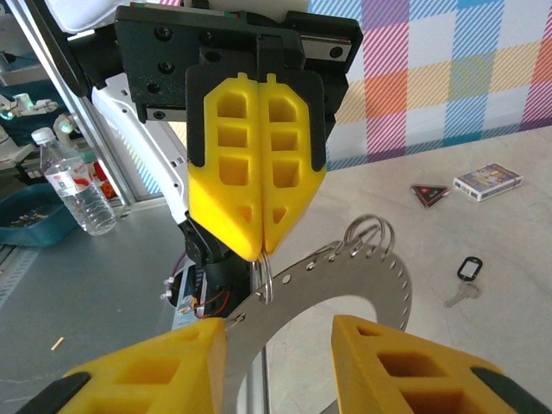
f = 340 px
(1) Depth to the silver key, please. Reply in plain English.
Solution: It's roughly 43.8 cm from the lens.
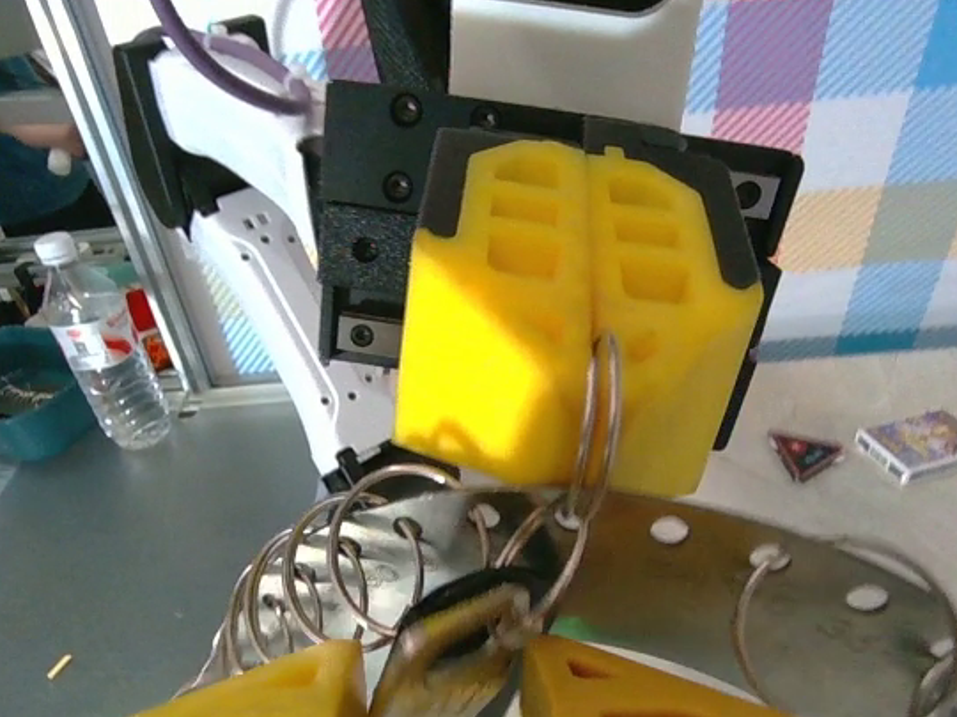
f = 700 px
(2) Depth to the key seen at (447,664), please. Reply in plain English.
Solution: It's roughly 8.4 cm from the lens.
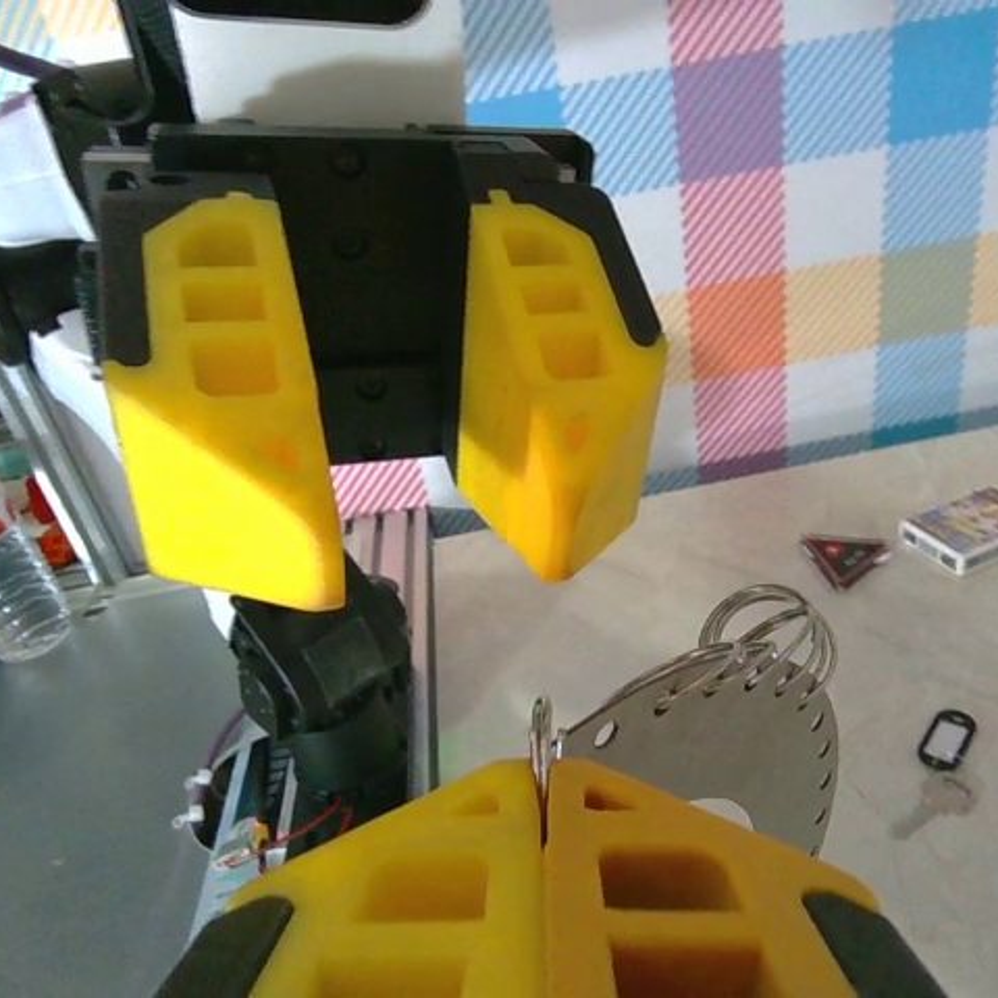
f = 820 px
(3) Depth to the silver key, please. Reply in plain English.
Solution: It's roughly 42.8 cm from the lens.
